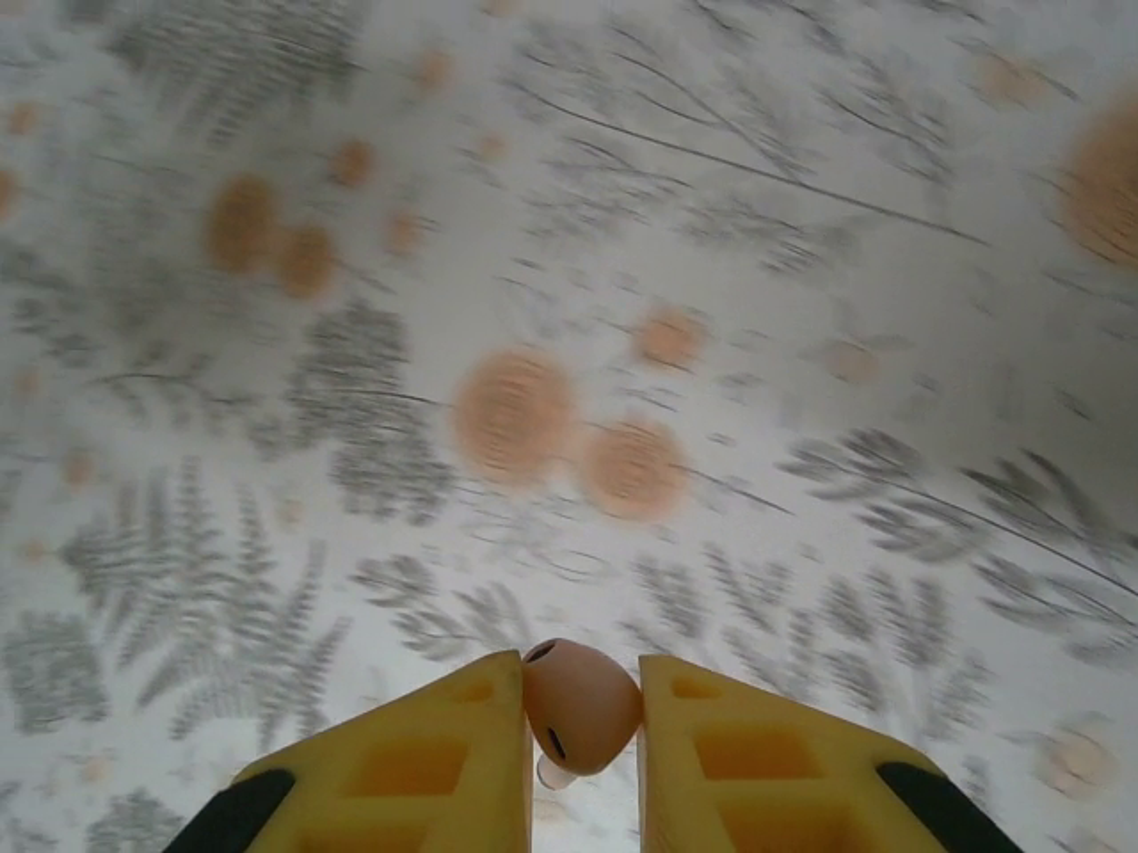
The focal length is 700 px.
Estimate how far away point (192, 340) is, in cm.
27.4
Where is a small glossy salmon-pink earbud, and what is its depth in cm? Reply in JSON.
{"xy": [582, 701], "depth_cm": 8.2}
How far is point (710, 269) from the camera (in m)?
0.192
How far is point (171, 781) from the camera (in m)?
0.255
